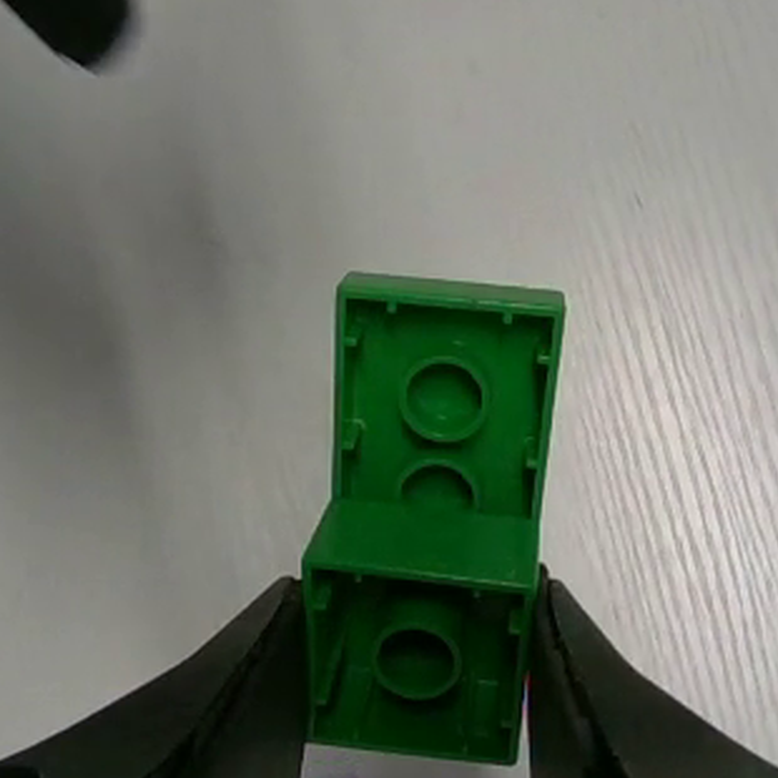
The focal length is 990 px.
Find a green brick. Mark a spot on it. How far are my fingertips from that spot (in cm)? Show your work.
Where the fingertips would meet: at (420, 604), depth ~ 14.9 cm
Green brick: at (447, 365), depth ~ 14.1 cm
Forward = object depth - fingertip depth = 14.1 - 14.9 = -0.8 cm
Right of the fingertips ~ 0.4 cm
Down from the fingertips ~ -3.5 cm
Distance = sqrt(forward**2 + right**2 + down**2) = sqrt((-0.8)**2 + 0.4**2 + (-3.5)**2) = 3.6 cm
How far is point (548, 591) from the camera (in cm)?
13.8
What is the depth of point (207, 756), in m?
0.084
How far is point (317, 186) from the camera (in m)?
0.319
